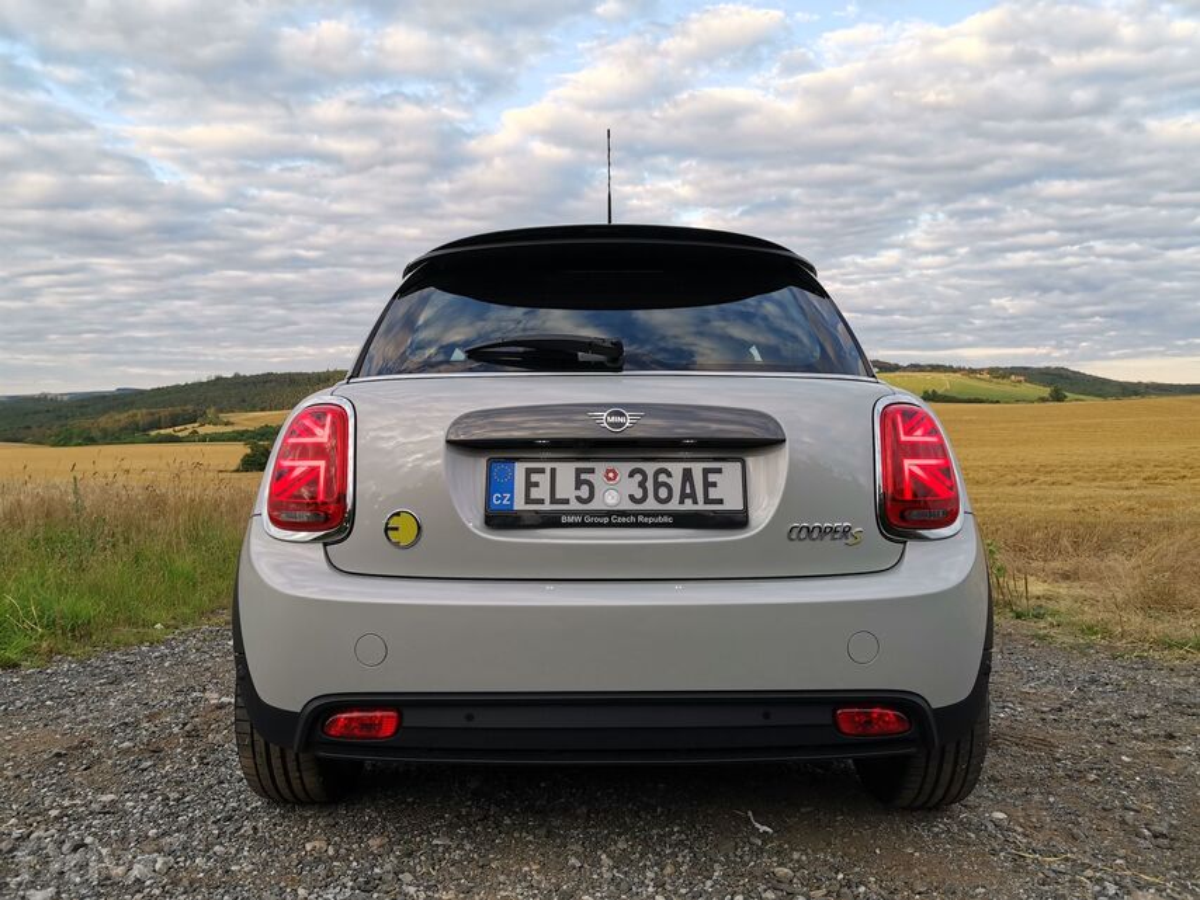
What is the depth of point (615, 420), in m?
1.794
